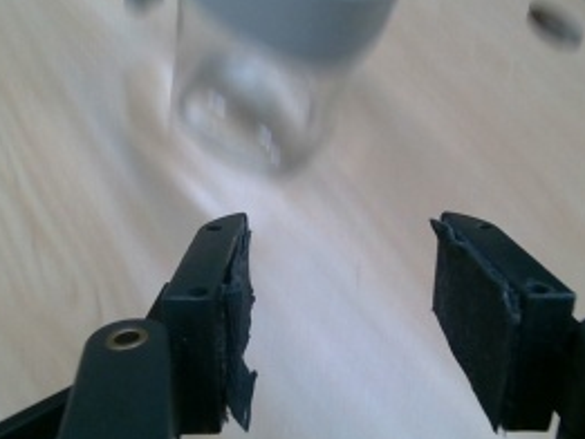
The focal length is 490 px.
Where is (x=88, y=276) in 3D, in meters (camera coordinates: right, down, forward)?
(-0.078, 0.022, 0.187)

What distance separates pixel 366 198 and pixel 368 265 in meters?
0.04

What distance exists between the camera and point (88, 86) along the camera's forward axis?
0.23 m

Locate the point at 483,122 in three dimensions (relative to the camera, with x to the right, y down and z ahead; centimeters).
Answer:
(11.8, -6.0, 29.7)

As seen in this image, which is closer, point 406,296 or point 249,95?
point 406,296

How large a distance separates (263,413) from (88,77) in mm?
175

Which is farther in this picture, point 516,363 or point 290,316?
point 290,316

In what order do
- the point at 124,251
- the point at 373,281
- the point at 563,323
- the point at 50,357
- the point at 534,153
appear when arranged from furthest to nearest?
the point at 534,153 > the point at 373,281 > the point at 124,251 > the point at 50,357 > the point at 563,323

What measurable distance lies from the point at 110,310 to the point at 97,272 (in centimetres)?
1.7

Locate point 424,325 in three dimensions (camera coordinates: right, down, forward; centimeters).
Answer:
(5.9, 4.7, 21.6)

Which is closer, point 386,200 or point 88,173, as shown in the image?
point 88,173

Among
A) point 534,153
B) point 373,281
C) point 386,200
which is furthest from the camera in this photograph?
point 534,153

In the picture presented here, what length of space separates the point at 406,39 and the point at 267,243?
187 millimetres

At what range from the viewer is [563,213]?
0.28m

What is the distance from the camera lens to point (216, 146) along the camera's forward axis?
0.23 m

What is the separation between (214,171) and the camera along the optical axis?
22.8 centimetres

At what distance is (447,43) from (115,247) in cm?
25.7

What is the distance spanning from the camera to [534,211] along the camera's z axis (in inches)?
10.63

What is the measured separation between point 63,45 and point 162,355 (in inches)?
8.86

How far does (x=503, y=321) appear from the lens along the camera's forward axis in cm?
7.4

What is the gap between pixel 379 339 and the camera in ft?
0.68

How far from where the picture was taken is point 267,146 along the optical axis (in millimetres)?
244

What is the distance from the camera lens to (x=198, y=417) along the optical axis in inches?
3.01
